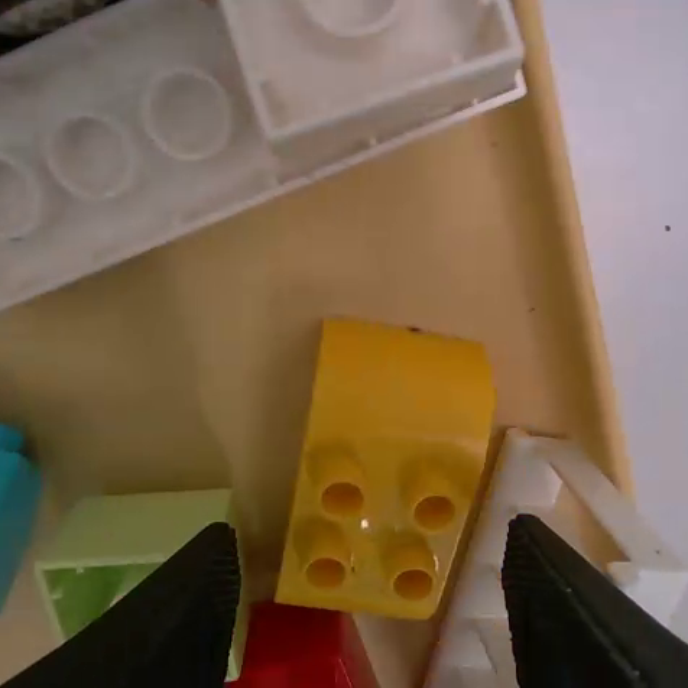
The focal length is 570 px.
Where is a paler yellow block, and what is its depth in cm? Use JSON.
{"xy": [402, 409], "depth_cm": 9.6}
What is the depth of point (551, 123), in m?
0.097
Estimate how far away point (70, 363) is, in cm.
11.2
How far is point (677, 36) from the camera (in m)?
0.096
